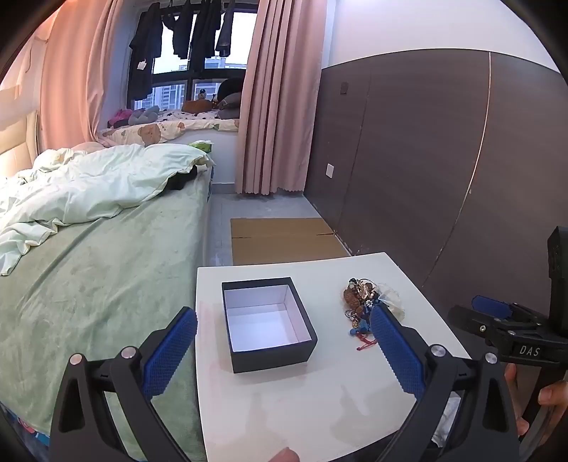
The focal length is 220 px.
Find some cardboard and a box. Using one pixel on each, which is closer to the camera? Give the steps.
Cardboard: at (259, 241), depth ≈ 130.8 cm
Box: at (271, 332), depth ≈ 30.6 cm
Compare the depths: 30.6 < 130.8
Answer: box
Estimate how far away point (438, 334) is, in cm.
30.6
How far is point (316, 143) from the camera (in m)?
1.647
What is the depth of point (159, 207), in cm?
60.1
